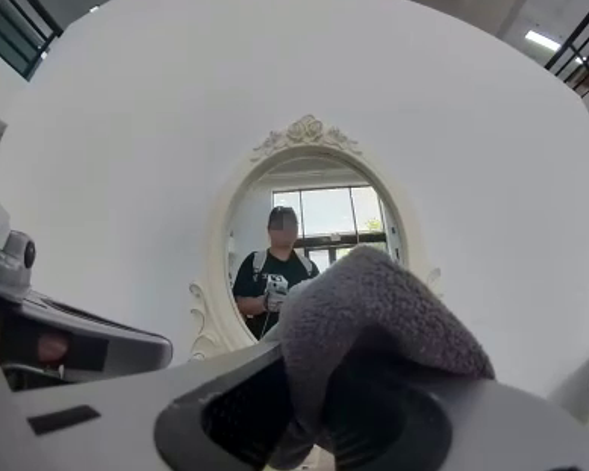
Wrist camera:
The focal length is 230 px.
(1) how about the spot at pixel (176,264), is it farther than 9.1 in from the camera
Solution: Yes
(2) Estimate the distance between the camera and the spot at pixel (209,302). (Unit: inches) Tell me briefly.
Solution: 20.4 in, roughly.
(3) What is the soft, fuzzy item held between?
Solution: The gripper's jaws
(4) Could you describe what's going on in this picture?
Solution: A gripper is holding a fuzzy grey cloth in front of a pale wall with an ornate, cream-framed oval mirror. The mirror reflects a person in a dark cap and black T-shirt, with bright windows behind them. Parts of dark railings show in the upper corners.
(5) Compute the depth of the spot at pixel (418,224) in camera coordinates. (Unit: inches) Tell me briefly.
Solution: Around 20.5 in.
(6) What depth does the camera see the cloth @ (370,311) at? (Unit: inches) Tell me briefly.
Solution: I'd say 3.1 in.
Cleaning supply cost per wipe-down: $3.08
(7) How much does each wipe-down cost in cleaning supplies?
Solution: Each wipe-down costs $3.08 in cleaning supplies.
